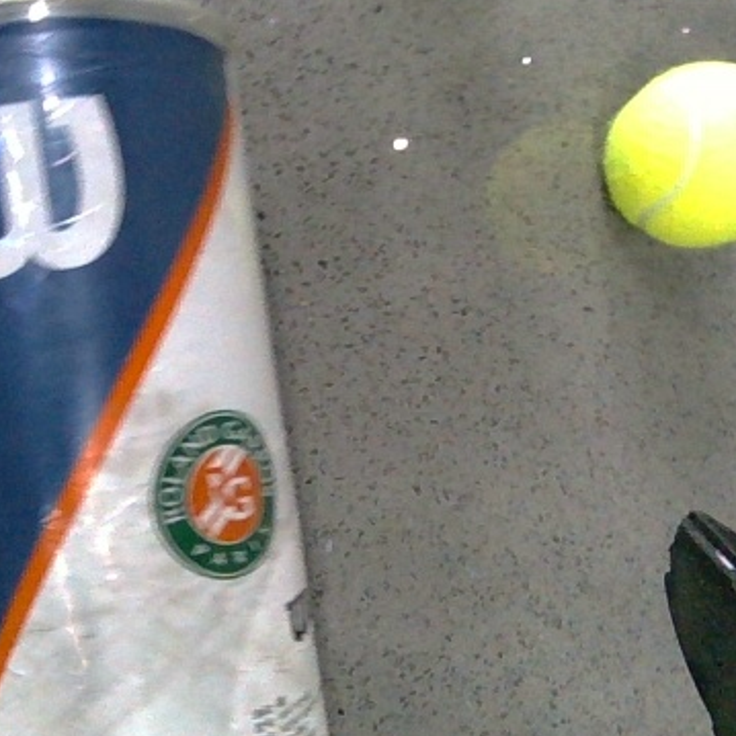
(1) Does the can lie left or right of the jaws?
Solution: Left.
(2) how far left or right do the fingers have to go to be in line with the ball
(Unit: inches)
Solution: Right: 6.0 inches.
